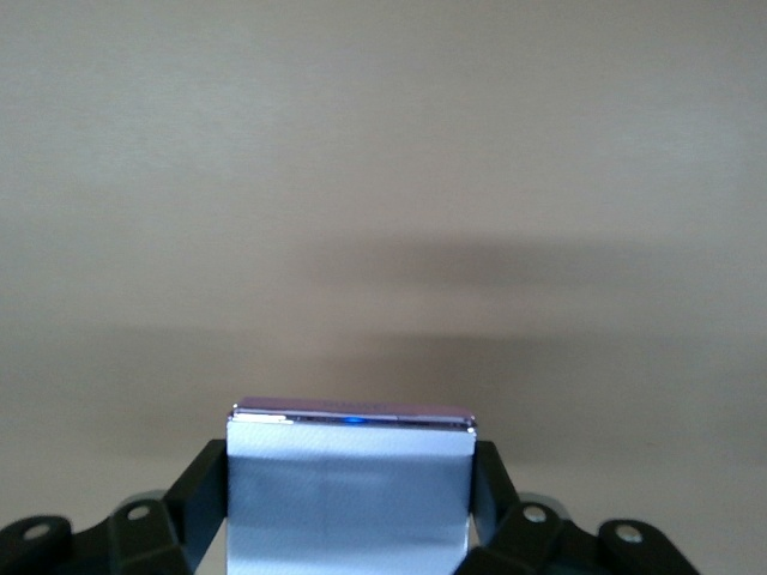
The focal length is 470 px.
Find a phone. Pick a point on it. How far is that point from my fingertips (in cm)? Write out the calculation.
Where the fingertips would meet: pixel (356, 458), depth ≈ 16.4 cm
Phone: pixel (344, 488), depth ≈ 13.6 cm
Ahead = object depth - fingertip depth = 13.6 - 16.4 = -2.8 cm
Right of the fingertips ≈ -0.2 cm
Down from the fingertips ≈ -0.1 cm
Total distance = sqrt(ahead^2 + right^2 + down^2) = sqrt((-2.8)^2 + (-0.2)^2 + (-0.1)^2) = 2.8 cm
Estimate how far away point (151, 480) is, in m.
0.317
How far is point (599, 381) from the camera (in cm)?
31.6
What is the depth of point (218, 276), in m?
0.289
